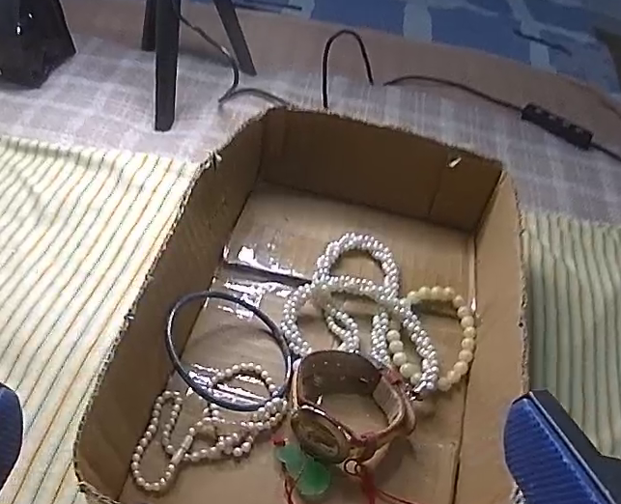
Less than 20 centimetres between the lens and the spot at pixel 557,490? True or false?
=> True.
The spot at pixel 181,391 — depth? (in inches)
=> Approximately 11.6 inches.
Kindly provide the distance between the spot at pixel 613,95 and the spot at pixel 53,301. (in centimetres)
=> Looks like 60.8 centimetres.
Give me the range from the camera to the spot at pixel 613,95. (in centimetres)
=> Depth: 60.3 centimetres.
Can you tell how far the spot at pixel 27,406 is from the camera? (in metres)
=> Depth: 0.279 metres.
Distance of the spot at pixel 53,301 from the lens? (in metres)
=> Looks like 0.326 metres.
